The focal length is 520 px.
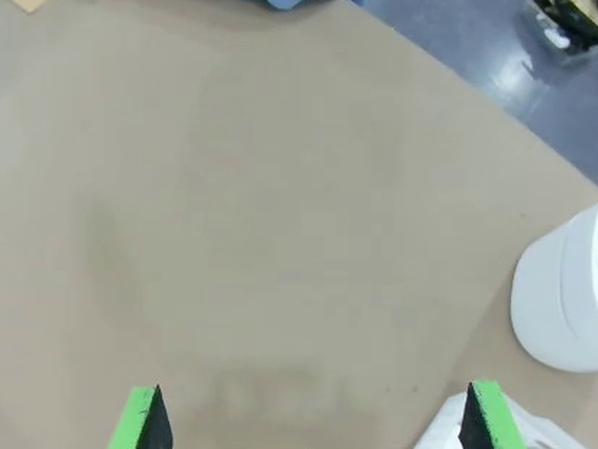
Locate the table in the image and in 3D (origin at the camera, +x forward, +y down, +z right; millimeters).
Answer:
(440, 251), at (482, 25, 133)

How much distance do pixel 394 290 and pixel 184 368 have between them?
0.198 m

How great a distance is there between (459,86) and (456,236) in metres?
0.177

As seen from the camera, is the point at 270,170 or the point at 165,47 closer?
the point at 270,170

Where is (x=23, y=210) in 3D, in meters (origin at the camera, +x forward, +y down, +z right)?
(0.459, -0.015, -0.265)

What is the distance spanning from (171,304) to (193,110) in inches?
7.56

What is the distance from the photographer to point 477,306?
468mm

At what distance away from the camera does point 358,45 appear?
55.0 cm

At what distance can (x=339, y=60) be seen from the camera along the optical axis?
541 mm

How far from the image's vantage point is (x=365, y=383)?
0.438m

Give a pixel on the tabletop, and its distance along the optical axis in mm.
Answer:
(223,209), 477 mm

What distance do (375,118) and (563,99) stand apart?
1.479 meters

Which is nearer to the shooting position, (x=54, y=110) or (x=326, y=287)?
(x=326, y=287)

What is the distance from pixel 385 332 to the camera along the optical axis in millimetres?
453

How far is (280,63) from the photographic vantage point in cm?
53.3

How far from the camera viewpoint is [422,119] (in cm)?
52.8

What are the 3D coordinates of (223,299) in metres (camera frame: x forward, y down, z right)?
(0.451, 0.064, -0.066)

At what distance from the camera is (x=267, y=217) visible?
478 millimetres

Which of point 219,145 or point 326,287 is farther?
point 219,145
